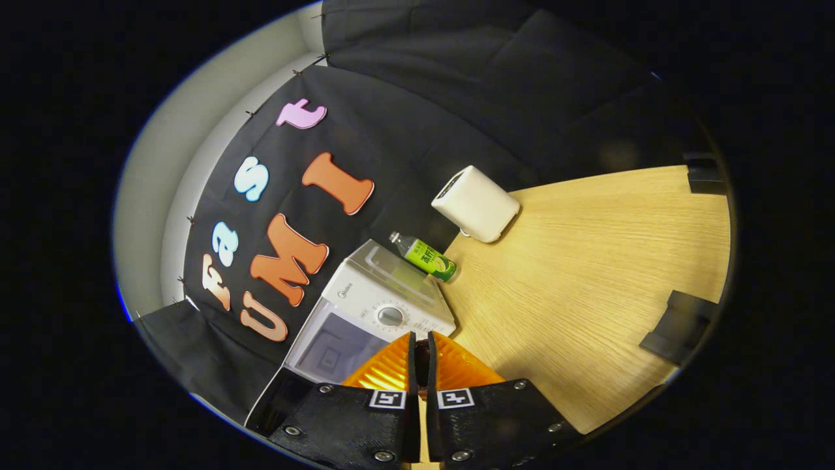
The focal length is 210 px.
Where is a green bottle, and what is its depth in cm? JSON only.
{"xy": [427, 258], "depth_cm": 50.1}
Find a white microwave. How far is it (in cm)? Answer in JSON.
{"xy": [385, 307], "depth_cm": 30.1}
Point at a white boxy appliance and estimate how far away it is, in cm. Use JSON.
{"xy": [476, 203], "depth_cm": 39.4}
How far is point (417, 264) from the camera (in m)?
0.506
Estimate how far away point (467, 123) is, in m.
0.701
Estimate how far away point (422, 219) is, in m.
0.738
